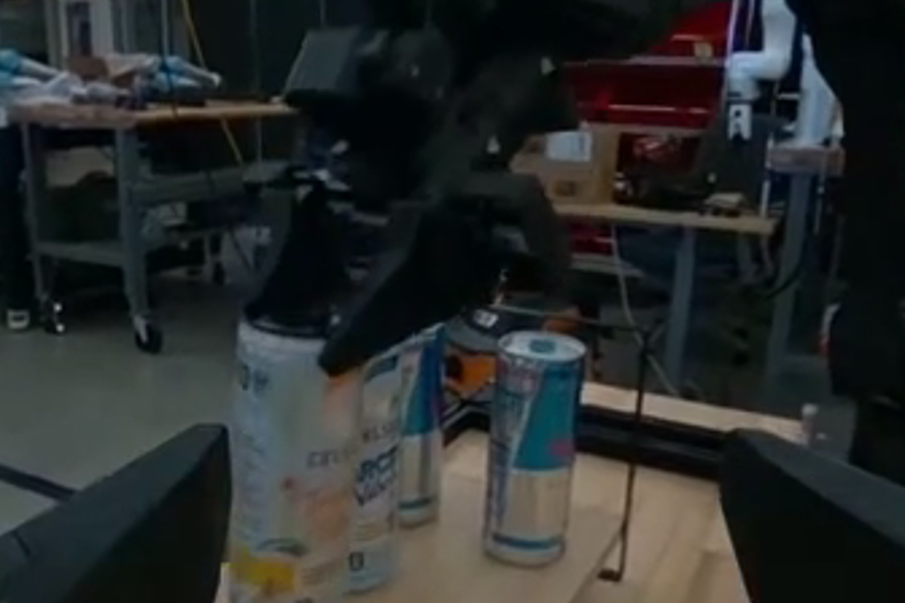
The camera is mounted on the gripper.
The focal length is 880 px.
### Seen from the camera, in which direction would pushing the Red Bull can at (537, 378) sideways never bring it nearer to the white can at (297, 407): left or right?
right

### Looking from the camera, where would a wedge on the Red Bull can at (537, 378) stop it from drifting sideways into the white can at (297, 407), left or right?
left

